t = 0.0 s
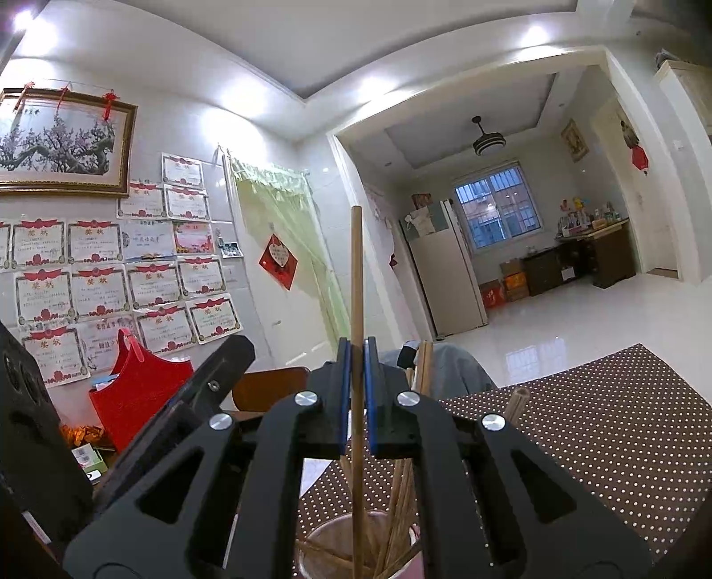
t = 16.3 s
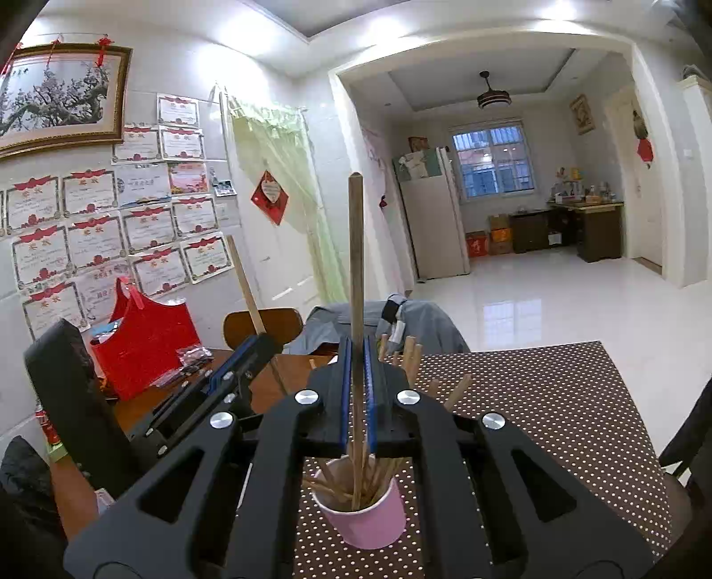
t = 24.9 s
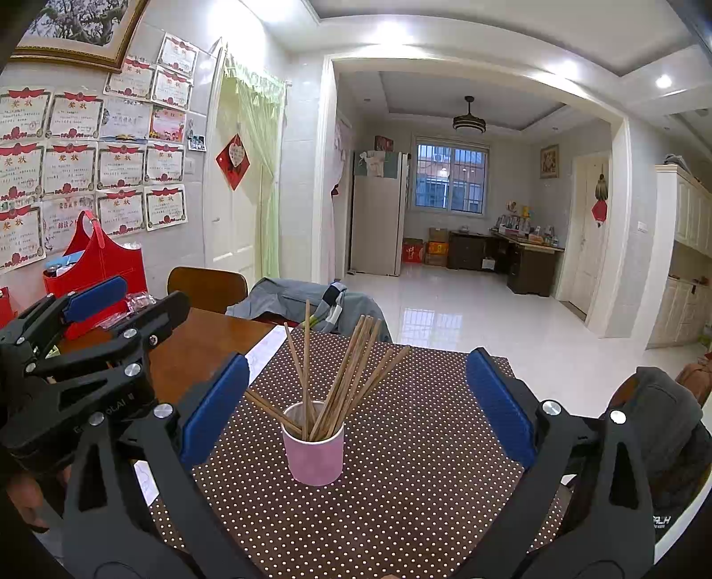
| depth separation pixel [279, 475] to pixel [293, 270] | 2.13 metres |
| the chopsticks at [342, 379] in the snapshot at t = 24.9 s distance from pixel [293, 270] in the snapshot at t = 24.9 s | 2.18 metres |
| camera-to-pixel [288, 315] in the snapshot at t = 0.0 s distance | 1.79 metres |
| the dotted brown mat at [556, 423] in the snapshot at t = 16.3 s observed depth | 0.28 metres |
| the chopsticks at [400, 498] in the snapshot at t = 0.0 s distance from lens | 0.14 metres |
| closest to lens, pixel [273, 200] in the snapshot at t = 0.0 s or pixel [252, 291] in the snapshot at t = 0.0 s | pixel [252, 291] in the snapshot at t = 0.0 s |
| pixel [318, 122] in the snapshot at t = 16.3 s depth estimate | 2.13 metres |
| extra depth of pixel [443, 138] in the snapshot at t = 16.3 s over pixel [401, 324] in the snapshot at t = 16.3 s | 2.77 metres |
